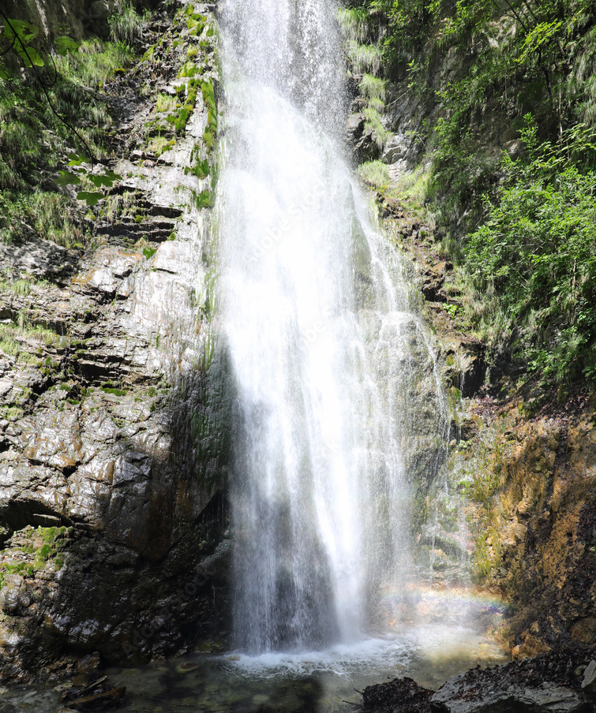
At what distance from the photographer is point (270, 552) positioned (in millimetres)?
6516

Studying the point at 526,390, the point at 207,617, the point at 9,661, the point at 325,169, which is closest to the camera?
the point at 9,661

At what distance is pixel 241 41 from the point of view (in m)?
11.8

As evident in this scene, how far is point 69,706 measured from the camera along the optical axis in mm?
4392

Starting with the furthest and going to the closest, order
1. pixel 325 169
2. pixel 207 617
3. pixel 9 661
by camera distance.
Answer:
pixel 325 169 > pixel 207 617 > pixel 9 661

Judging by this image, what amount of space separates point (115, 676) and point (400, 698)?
309 centimetres

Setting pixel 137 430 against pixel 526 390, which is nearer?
pixel 137 430

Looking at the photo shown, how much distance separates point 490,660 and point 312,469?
10.9 feet

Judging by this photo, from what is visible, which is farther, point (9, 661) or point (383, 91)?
point (383, 91)

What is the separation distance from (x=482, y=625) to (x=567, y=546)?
6.05 feet

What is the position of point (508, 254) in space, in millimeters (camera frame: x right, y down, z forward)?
(3615, -1756, 7780)

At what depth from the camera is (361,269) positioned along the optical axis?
9163 mm

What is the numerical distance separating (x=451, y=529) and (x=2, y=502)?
6.36 metres

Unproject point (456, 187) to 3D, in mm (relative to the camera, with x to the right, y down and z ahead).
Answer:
(3296, -3521, 9400)

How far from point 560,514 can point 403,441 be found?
262 cm

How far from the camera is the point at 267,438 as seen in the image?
7.18 m

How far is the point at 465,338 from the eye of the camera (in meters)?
8.60

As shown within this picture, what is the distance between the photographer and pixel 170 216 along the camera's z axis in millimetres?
8121

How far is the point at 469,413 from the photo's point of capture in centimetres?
806

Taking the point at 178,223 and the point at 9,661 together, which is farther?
the point at 178,223

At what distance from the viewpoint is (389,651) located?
581cm

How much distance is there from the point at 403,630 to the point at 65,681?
4.36 m

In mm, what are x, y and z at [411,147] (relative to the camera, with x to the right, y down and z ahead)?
(2869, -5274, 11402)
